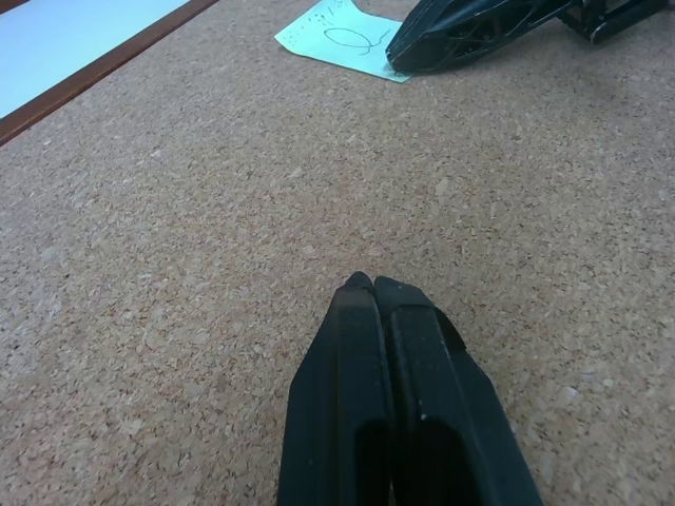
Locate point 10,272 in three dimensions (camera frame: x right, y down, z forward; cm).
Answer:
(-10.5, 0.4, 13.2)

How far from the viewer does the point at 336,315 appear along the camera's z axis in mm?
77

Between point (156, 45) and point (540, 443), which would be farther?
point (156, 45)

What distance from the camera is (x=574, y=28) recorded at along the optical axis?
17.0 centimetres

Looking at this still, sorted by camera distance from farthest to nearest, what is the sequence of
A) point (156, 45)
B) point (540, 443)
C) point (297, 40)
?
point (156, 45) → point (297, 40) → point (540, 443)

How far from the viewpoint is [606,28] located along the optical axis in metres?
0.16

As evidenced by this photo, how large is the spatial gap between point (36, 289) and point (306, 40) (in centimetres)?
16.6

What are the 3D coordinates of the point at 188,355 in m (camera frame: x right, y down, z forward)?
(-0.038, 0.024, 0.105)

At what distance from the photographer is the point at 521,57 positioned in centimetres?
17.3

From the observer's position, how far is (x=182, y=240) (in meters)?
0.13

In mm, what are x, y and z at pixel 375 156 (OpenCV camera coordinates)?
(14, -36, 145)

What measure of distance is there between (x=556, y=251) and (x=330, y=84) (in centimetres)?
11.9

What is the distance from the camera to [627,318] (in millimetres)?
97

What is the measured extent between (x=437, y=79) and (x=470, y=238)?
8.8 centimetres

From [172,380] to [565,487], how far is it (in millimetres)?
88

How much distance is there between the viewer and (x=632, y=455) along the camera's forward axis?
7.9 cm

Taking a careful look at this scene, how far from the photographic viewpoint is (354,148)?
14.9cm

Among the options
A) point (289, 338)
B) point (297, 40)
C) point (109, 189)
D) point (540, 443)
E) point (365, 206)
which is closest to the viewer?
point (540, 443)

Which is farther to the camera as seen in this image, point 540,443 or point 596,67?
point 596,67

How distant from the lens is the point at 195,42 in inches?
8.93

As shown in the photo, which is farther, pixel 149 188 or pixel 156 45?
pixel 156 45

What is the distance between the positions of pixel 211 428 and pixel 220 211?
0.232 ft

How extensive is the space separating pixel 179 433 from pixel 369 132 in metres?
0.12
